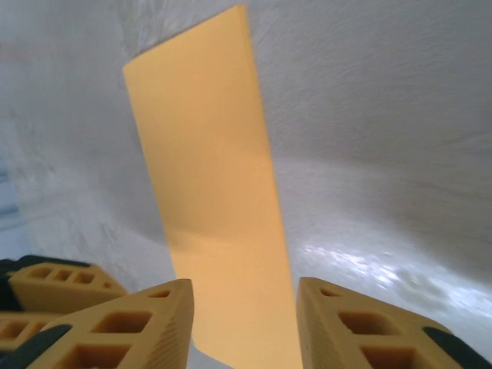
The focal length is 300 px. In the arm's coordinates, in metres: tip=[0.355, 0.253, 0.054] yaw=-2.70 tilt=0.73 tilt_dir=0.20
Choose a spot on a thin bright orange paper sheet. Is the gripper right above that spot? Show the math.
Thin bright orange paper sheet: at (194, 88)
Spot straight below the gripper: (316, 239)
Offset right in the picture ~ -0.071 m
Offset up in the picture ~ 0.060 m
Picture right, in the arm's axes = (cos(yaw), sin(yaw)) = (cos(-2.70), sin(-2.70)) = (-0.904, -0.427)
Picture up, in the arm's axes = (-sin(yaw), cos(yaw)) = (0.427, -0.904)
Move = offset right * picture right + offset up * picture up = -0.071 * (-0.904, -0.427) + 0.060 * (0.427, -0.904) = (0.090, -0.024) m
Target = tip + move = (0.355, 0.253) + (0.090, -0.024) = (0.445, 0.229) m
Length of the move = sqrt(0.090**2 + (-0.024)**2) = 0.093 m
Lined up (within 0.02 m)? 0.093 >= 0.02, so no
